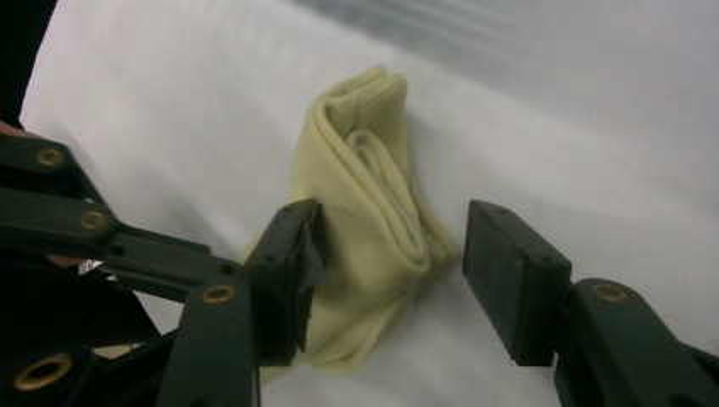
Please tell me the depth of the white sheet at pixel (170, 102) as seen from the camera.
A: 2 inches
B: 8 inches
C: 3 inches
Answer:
B
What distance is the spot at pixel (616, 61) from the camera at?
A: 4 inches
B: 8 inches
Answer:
A
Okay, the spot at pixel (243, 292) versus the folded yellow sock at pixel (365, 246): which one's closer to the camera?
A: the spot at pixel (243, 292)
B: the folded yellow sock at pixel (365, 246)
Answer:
A
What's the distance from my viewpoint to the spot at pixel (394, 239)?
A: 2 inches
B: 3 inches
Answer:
B
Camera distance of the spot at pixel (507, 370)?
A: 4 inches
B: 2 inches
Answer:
A
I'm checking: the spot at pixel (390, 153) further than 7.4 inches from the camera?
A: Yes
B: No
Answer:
B
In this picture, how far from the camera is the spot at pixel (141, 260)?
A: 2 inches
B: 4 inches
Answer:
B
